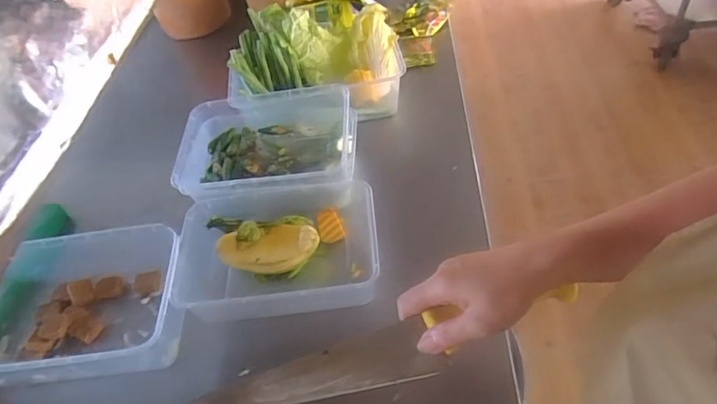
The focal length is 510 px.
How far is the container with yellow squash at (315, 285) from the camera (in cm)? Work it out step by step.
Opposite edges: (176, 265), (377, 240)
Real size: about 23.8 cm
Size in pixels = sqrt((377 - 176)^2 + (265 - 240)^2) = 203 px
Depth = focal length * real size / size in pixels = 510 * 23.8 / 203 = 59.8 cm
